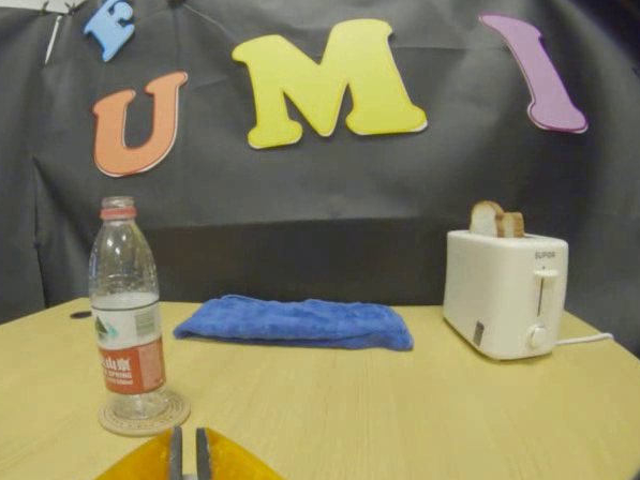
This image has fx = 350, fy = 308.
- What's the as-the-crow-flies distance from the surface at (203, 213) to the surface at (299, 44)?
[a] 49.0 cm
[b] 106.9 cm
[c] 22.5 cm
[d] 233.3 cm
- [a] 49.0 cm
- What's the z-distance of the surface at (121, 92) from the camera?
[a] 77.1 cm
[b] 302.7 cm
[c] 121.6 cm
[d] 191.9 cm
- [a] 77.1 cm
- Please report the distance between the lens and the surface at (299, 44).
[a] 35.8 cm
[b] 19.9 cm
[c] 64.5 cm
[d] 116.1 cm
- [c] 64.5 cm
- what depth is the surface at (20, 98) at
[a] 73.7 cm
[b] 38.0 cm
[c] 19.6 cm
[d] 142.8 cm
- [a] 73.7 cm
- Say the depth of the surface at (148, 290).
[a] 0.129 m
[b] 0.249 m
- [b] 0.249 m
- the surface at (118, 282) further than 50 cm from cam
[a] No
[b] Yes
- [a] No
